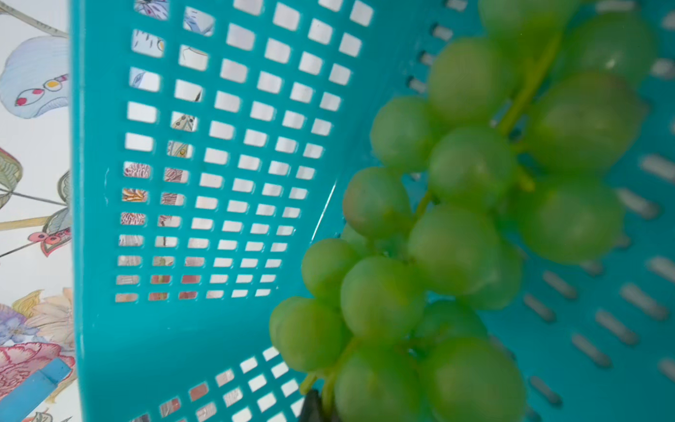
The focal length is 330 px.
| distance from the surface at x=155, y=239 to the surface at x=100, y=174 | 0.03 m |
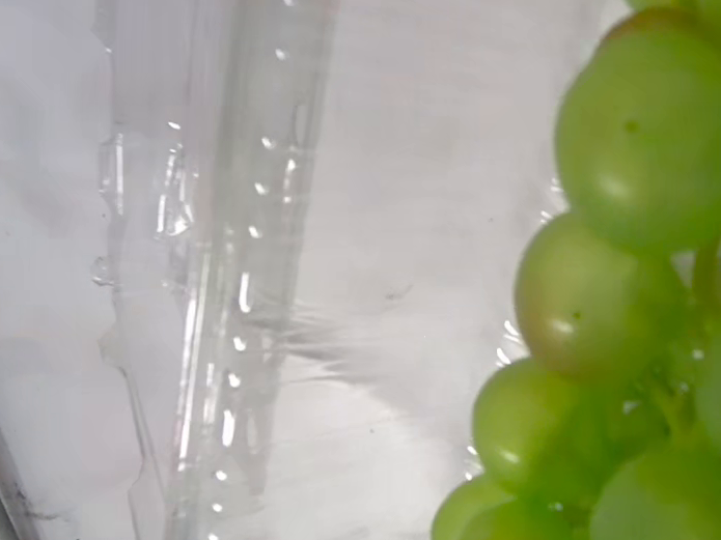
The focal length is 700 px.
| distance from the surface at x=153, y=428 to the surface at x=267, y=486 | 0.07 m |
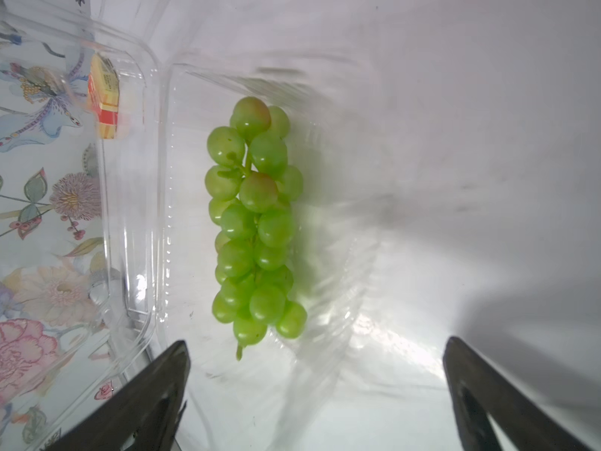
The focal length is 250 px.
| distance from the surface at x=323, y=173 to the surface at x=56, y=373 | 0.75 m |
